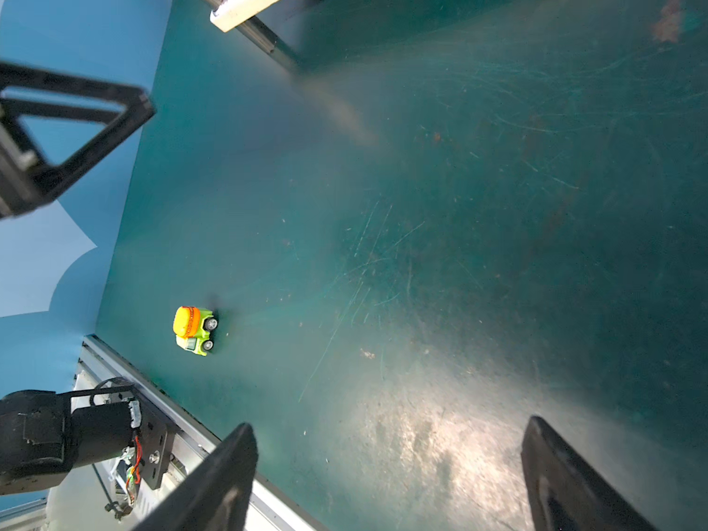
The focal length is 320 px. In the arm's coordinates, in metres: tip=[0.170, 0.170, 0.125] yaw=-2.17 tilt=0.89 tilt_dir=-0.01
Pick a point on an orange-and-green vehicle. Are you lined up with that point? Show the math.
Orange-and-green vehicle: at (196, 322)
Where the gripper would land if lowered straight down: (488, 386)
Gap right in the picture ≈ -0.305 m
Gap up in the picture ≈ 0.045 m
Picture right, in the arm's axes = (cos(yaw), sin(yaw)) = (cos(-2.17), sin(-2.17)) = (-0.564, -0.826)
Picture up, in the arm's axes = (-sin(yaw), cos(yaw)) = (0.826, -0.564)
Move = gap right * picture right + gap up * picture up = -0.305 * (-0.564, -0.826) + 0.045 * (0.826, -0.564) = (0.209, 0.227) m
Goal = tip + move = (0.170, 0.170) + (0.209, 0.227) = (0.379, 0.397) m
Distance to move = sqrt(0.209^2 + 0.227^2) = 0.309 m
Lined up (within 0.02 m)? 0.309 >= 0.02, so no
